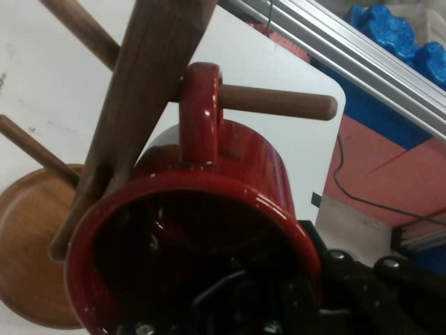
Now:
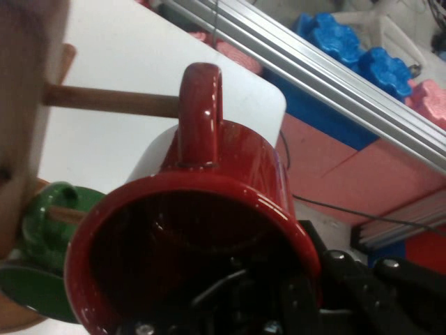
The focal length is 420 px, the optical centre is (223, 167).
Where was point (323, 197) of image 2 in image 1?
[365, 196]
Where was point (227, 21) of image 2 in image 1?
[282, 12]
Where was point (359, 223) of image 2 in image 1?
[402, 225]
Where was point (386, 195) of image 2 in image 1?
[433, 196]
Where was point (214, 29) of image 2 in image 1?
[269, 21]
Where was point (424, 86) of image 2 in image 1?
out of view
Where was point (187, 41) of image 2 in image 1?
[246, 32]
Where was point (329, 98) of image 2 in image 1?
[383, 93]
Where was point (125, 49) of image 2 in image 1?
hidden
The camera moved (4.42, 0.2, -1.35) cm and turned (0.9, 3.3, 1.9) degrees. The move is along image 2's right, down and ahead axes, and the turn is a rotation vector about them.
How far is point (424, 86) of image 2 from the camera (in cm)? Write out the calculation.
In image 1: out of view, so can't triangulate
Estimated depth ≈ 100.2 cm
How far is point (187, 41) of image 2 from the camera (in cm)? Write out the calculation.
In image 1: (246, 32)
Lens distortion: small
Without the rotation = (246, 32) rotated by (-0.9, -3.3, -1.9) degrees = (217, 39)
Parallax in x = 217 − 187 = 30 px
Pixels from centre = 217 − 223 = -6 px
Depth = (focal length × move right − pixels from centre × move ahead) ÷ parallax = (420 × 4.42 − (-6) × (-1.35)) ÷ 30 = (1856.4 − 8.1) ÷ 30 = 1848.3 ÷ 30 = 61.6 cm
